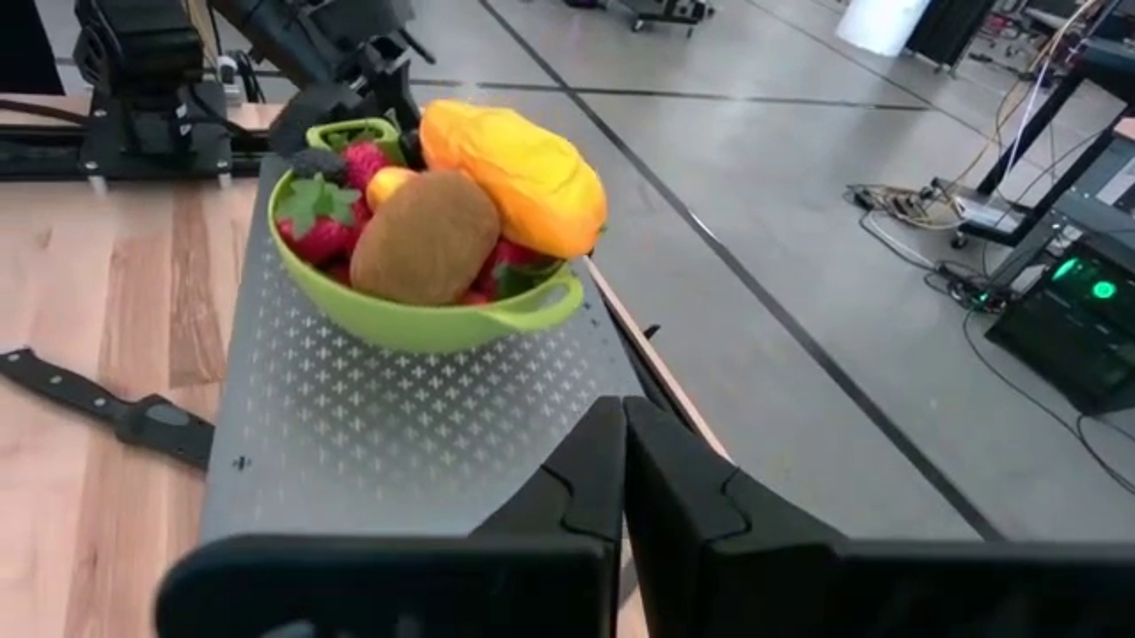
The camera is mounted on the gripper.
Operator: Turn this picture through a full turn: is the red toy strawberry near (313, 215) then on the right or left of it?
Robot: Left
Operator: If the image were mistakenly rotated 180 degrees, which side of centre would the red toy strawberry near (313, 215) land on, right or left?
Robot: Right
